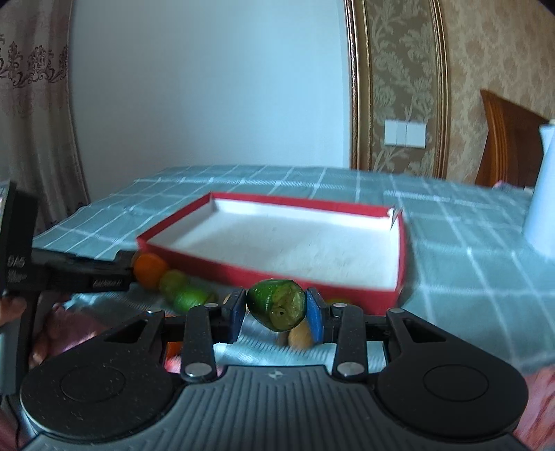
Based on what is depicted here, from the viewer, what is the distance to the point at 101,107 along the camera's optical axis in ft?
2.913

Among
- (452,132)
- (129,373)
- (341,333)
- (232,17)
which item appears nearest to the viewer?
(129,373)

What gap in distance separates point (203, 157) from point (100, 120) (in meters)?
0.556

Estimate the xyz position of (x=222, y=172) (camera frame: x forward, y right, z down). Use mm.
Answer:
(728, -151, -168)

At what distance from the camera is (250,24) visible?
0.750 m

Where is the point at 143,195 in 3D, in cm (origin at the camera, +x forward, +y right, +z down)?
(58.9, -33.2, -8.8)

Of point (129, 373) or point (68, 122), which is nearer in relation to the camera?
point (129, 373)

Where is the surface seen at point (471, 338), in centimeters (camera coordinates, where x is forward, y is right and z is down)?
(17.5, 18.5, 10.1)

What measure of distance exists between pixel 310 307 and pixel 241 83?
968mm

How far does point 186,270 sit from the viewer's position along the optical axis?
0.287 metres

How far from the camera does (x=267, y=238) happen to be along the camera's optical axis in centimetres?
36.1

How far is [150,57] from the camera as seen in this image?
0.809 metres

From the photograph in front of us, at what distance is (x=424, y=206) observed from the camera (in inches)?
17.60

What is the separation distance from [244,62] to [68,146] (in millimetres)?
906

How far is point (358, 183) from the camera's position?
1.915ft

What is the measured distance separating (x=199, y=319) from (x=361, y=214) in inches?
13.17

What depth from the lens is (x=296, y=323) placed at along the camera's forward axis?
0.427ft

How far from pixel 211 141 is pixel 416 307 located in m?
0.955

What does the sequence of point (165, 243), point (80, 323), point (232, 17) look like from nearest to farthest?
point (80, 323) → point (165, 243) → point (232, 17)

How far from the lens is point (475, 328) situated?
18.5cm

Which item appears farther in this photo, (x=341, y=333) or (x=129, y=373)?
(x=341, y=333)

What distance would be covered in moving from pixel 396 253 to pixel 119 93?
1192 mm

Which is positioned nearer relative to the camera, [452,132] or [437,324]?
[437,324]
